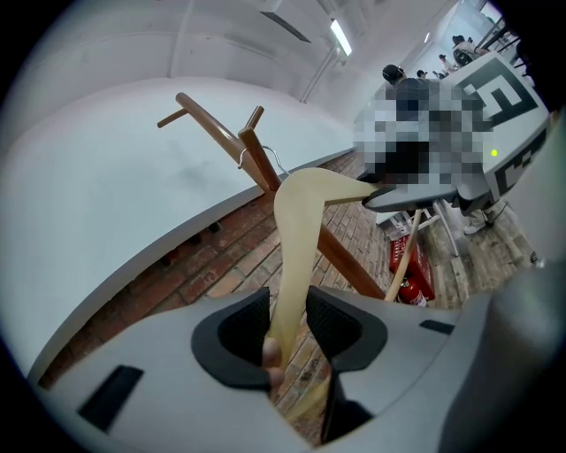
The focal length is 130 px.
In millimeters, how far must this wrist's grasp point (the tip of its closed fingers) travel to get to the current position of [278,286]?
353

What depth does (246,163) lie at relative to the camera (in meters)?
0.195

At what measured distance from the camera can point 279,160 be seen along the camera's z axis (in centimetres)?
54.9

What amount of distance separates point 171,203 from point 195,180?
0.094 m

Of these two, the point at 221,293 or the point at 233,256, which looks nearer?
the point at 221,293

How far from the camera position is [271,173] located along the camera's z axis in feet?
0.553

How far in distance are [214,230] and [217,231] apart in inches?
0.49

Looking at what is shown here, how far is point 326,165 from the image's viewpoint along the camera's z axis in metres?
1.077

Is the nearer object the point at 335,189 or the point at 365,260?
the point at 335,189

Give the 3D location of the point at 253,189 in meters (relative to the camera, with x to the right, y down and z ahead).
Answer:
(-0.105, -0.118, 0.435)

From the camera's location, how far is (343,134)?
5.661 ft

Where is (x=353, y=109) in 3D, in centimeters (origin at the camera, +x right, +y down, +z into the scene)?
(196.5, -331.6, 285.7)

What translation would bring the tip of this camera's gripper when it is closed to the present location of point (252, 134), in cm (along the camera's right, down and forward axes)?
(-4.1, -14.8, 1.1)

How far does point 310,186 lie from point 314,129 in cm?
132.9

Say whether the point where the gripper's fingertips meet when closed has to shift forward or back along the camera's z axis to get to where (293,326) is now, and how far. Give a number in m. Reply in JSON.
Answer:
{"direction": "back", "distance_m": 0.022}

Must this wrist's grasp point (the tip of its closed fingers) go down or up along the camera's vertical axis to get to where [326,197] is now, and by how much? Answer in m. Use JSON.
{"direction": "up", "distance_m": 0.078}

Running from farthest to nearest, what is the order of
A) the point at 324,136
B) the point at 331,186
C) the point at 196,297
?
the point at 324,136 → the point at 196,297 → the point at 331,186

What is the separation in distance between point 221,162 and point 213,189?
122 mm

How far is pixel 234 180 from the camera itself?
1.257 ft

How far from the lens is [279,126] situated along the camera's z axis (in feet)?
2.509

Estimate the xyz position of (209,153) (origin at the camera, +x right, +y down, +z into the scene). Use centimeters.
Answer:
(-25.4, -24.0, 38.3)

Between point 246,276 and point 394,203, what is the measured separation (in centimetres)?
41.6

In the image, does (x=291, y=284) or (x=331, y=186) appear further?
(x=331, y=186)

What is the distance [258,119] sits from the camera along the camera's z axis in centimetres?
20.9

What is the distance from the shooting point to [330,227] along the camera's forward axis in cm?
69.7

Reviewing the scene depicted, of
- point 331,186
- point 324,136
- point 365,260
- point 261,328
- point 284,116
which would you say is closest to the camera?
point 261,328

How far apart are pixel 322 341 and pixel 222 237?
1.402 feet
